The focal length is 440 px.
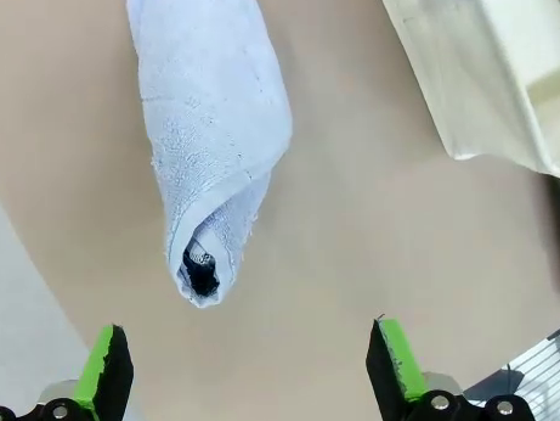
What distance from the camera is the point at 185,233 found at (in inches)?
6.90

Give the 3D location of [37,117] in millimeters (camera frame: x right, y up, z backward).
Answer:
(-197, 77, -315)

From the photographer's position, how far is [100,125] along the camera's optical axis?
1.073 ft

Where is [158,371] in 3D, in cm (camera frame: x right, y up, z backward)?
(-11.5, -15.5, -39.3)

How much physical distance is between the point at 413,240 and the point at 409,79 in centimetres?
14.6

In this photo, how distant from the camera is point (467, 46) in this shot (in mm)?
268

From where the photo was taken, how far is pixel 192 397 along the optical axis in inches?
16.02

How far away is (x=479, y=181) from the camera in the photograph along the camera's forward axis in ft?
1.30

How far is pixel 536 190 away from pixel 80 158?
441 millimetres

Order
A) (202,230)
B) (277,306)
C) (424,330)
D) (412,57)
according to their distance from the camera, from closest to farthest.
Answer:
(202,230), (412,57), (277,306), (424,330)

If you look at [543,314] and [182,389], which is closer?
[182,389]

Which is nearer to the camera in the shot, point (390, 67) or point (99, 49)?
point (99, 49)

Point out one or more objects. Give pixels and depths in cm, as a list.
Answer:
- lavender-blue wedge towel (210, 124): 20.5 cm

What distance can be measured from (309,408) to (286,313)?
0.12 meters

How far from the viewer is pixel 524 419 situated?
8.6 cm

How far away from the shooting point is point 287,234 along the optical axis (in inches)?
14.85

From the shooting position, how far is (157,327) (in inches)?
14.97

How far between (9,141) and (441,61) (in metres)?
0.35
